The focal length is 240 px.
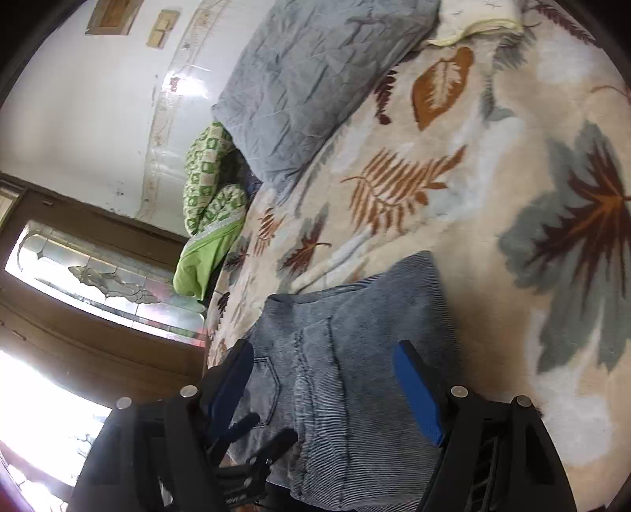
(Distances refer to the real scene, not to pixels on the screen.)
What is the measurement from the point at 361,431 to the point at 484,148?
22.2cm

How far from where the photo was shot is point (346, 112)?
369mm

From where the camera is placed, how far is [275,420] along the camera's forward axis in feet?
0.837

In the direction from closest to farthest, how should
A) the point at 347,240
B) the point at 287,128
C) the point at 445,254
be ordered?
1. the point at 445,254
2. the point at 347,240
3. the point at 287,128

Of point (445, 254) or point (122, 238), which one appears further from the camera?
point (122, 238)

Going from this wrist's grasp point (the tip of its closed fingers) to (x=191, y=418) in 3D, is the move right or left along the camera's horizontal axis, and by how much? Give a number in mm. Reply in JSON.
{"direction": "left", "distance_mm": 41}

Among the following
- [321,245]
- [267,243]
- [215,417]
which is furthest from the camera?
[267,243]

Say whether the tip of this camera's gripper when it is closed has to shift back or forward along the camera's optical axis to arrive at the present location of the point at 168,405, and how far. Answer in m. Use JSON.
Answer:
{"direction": "back", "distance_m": 0.068}

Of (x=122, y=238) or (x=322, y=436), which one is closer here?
(x=322, y=436)

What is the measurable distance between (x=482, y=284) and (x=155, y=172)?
1353 mm

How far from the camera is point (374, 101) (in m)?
0.321

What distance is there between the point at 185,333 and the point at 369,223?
1.146 metres

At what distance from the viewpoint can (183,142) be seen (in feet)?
2.718

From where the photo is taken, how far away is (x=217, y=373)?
0.268ft

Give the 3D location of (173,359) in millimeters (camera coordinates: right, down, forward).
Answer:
(-703, 393, 965)

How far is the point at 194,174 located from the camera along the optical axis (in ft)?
2.089

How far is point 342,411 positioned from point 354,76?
465 mm

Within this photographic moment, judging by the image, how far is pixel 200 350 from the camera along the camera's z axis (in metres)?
1.069

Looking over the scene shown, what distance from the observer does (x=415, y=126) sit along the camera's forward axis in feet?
0.767

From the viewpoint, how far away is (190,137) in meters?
0.815

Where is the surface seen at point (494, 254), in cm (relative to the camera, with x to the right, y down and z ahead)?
(10.9, -1.5, 12.3)

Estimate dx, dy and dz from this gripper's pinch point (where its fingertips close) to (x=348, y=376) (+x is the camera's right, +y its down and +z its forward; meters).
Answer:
(0.021, 0.040, 0.048)

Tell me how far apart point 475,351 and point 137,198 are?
1.579m

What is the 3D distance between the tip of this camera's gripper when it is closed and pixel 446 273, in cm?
10.2

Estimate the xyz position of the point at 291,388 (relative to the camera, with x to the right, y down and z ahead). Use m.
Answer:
(-0.033, 0.127, 0.257)

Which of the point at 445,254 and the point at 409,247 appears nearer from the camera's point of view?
the point at 445,254

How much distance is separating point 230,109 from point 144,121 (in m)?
0.628
